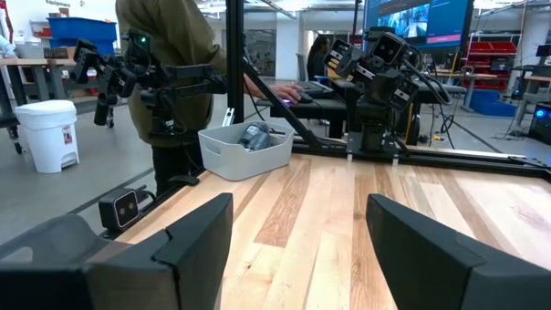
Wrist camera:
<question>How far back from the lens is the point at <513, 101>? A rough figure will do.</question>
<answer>494 cm</answer>
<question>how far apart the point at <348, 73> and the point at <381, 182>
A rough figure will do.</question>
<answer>24 cm</answer>
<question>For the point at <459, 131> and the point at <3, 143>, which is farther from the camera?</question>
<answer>The point at <459, 131></answer>
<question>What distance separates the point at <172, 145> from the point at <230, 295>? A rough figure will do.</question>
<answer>70 cm</answer>
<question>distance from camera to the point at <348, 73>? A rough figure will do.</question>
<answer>55 cm</answer>
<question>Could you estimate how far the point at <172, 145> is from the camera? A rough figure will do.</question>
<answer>93 cm</answer>
